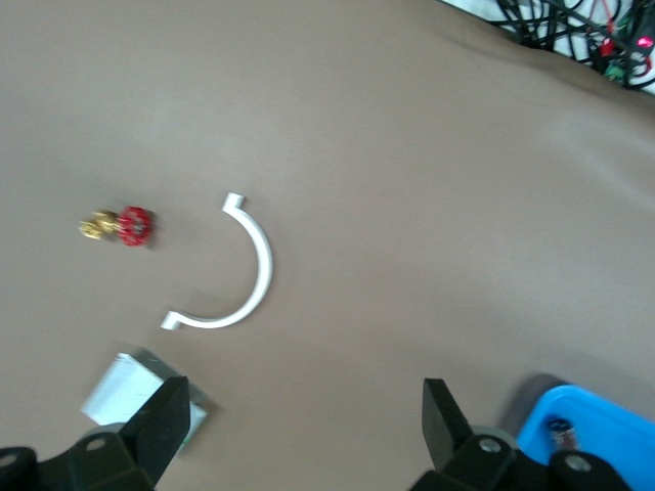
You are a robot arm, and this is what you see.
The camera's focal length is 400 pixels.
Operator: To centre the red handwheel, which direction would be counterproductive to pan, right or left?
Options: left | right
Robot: right
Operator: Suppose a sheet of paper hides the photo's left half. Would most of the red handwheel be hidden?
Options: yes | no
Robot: yes
